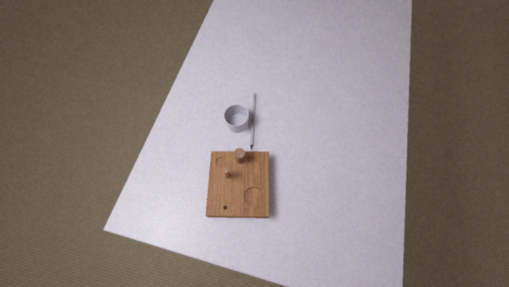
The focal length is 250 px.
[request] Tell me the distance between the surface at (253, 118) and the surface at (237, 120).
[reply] approximately 36 mm
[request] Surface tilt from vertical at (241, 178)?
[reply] approximately 90 degrees
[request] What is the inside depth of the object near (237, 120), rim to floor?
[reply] approximately 34 mm
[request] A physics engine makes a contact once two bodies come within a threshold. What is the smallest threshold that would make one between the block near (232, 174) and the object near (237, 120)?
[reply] approximately 51 mm
